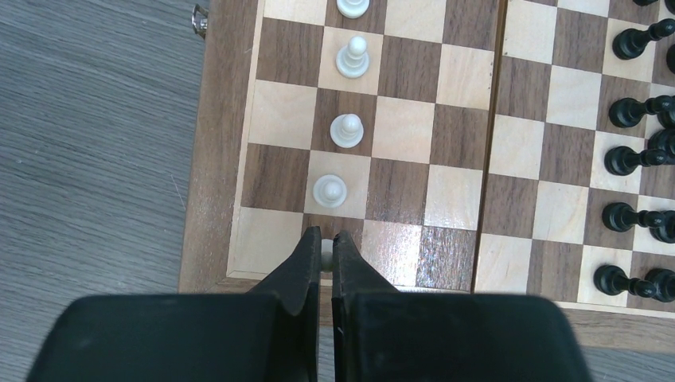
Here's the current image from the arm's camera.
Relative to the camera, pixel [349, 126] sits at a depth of 160 millimeters.
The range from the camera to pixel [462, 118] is 173 millimeters.
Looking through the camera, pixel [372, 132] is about 169 millimeters away.
